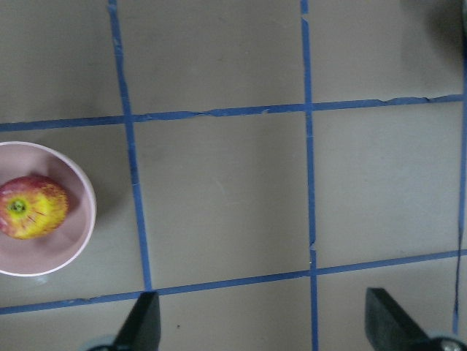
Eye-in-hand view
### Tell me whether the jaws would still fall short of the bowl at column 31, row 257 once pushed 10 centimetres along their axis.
yep

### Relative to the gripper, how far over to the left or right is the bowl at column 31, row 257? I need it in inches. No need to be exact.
left by 10 inches

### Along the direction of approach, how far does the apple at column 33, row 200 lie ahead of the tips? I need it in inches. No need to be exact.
8 inches

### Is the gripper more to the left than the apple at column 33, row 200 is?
nope

